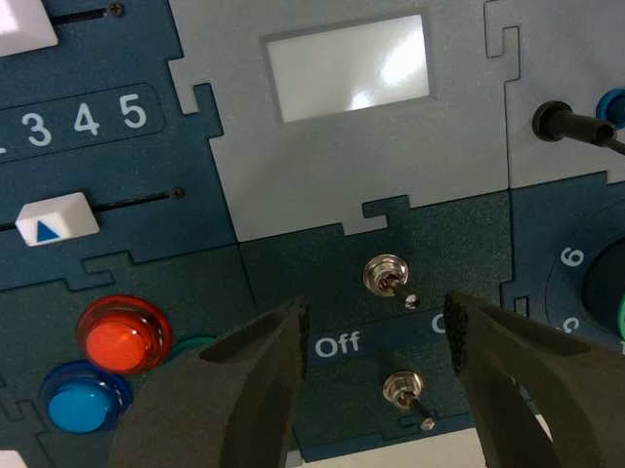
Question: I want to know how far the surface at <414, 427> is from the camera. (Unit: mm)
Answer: About 186 millimeters from the camera.

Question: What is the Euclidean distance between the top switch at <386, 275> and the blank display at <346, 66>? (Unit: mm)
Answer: They're about 74 millimeters apart.

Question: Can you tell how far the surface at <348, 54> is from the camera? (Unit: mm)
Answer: Looks like 134 millimeters.

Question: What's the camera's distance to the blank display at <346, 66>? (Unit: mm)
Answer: Roughly 135 millimeters from the viewpoint.

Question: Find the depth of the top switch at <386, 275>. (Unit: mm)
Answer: Estimated at 155 millimeters.

